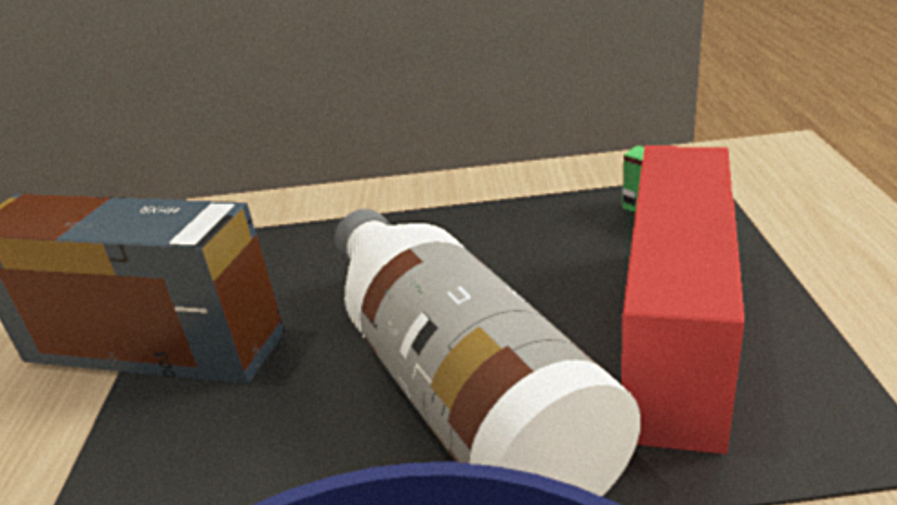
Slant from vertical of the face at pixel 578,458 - 0°
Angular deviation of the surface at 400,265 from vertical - 69°
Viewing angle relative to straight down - 59°
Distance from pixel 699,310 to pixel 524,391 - 0.071 m
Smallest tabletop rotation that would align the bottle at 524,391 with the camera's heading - 24°
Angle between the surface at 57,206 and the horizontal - 0°
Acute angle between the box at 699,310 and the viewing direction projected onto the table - 19°
